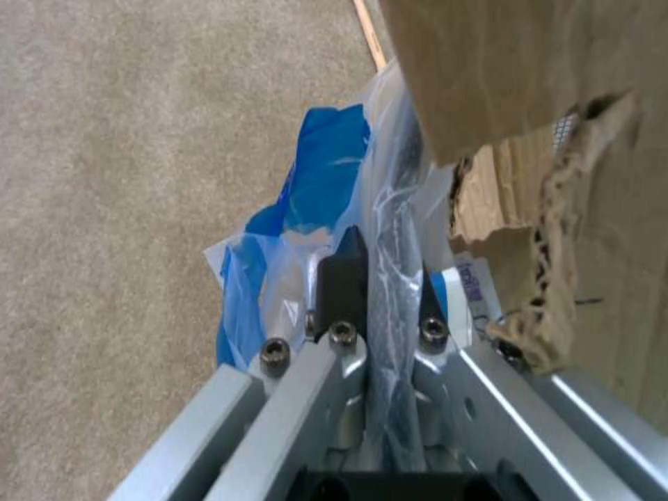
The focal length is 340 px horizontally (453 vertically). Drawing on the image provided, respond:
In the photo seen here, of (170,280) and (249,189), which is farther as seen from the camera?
(249,189)

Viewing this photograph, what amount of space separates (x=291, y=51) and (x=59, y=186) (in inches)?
14.13

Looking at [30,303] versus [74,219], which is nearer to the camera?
[30,303]

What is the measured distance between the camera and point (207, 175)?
45.2cm

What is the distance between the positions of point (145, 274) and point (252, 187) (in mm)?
155

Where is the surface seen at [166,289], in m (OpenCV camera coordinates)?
(-0.195, 0.033, 0.393)

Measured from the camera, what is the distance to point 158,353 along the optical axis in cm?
36.9

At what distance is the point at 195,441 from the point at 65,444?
0.363m

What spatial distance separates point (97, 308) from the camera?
368 mm

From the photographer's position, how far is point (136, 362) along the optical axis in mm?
361

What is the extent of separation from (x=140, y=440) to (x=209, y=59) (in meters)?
0.403

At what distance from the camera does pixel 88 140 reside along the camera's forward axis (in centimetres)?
42.6

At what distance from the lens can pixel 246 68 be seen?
1.724ft

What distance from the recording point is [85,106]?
1.444 feet

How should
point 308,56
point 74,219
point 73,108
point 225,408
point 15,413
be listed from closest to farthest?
point 225,408
point 15,413
point 74,219
point 73,108
point 308,56

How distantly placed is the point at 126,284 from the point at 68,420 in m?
0.114

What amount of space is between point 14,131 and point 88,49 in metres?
0.128

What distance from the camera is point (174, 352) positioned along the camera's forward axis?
37.3 cm

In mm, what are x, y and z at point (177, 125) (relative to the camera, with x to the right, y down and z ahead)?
(-216, -130, 464)

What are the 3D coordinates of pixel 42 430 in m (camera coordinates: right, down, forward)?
(-0.281, 0.130, 0.322)

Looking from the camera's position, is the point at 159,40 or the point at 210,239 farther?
the point at 159,40

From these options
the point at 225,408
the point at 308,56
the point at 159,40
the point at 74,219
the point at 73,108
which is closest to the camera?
the point at 225,408

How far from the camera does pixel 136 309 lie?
0.377 metres
